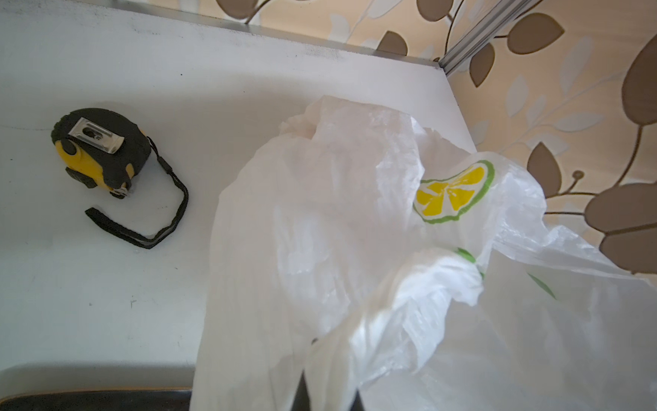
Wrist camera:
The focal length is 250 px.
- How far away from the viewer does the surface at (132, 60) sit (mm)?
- 288 mm
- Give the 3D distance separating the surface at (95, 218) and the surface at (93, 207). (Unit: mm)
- 10 mm
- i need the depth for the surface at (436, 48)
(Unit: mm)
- 608 mm
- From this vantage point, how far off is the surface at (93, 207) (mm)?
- 227 mm
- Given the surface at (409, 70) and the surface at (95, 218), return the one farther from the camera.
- The surface at (409, 70)
